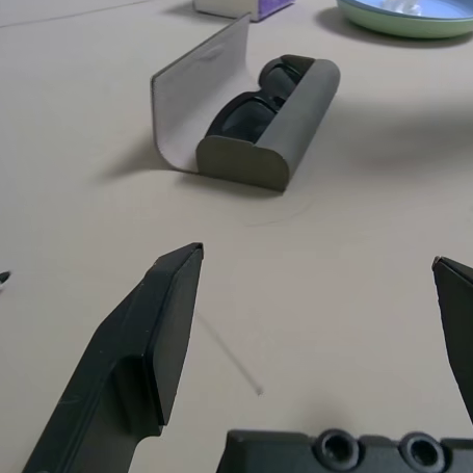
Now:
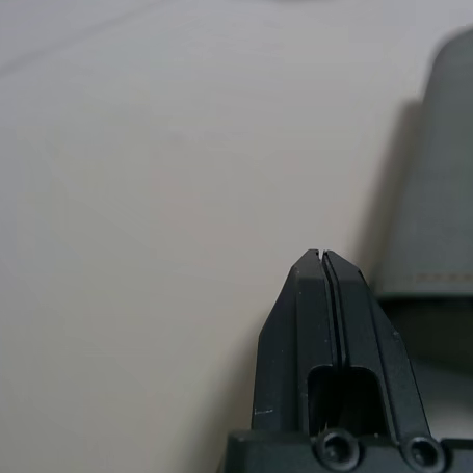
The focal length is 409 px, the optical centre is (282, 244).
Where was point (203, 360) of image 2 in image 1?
[113, 182]
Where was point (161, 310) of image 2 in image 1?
[93, 163]
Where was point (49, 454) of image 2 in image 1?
[24, 212]
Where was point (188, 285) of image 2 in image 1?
[110, 154]
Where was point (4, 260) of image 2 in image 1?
out of view
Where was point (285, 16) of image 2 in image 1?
[200, 33]
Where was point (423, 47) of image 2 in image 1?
hidden
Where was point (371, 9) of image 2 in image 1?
[258, 38]
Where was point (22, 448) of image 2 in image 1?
[8, 210]
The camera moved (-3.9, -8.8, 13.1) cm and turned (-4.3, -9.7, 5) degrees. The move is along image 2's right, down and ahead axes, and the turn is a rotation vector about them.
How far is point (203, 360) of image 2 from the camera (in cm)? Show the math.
In image 1: (113, 182)
Lens distortion: small
Corrected for the turn = (113, 182) rotated by (4.3, 9.7, -5) degrees = (182, 166)
Disparity in y = 166 - 360 = -194 px
Pixels from centre = 166 - 244 = -78 px
Depth = (focal length · move down - pixels from centre · move ahead) / disparity = (409 · (-8.8) - (-78) · 13.1) / (-194) = (-3599.2 - (-1021.8)) / (-194) = -2577.4 / (-194) = 13.3 cm
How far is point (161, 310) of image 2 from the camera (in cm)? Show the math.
In image 1: (93, 163)
Lens distortion: small
Corrected for the turn = (93, 163) rotated by (4.3, 9.7, -5) degrees = (162, 150)
Disparity in y = 150 - 310 = -160 px
Pixels from centre = 150 - 244 = -94 px
Depth = (focal length · move down - pixels from centre · move ahead) / disparity = (409 · (-8.8) - (-94) · 13.1) / (-160) = (-3599.2 - (-1231.4)) / (-160) = -2367.8 / (-160) = 14.8 cm
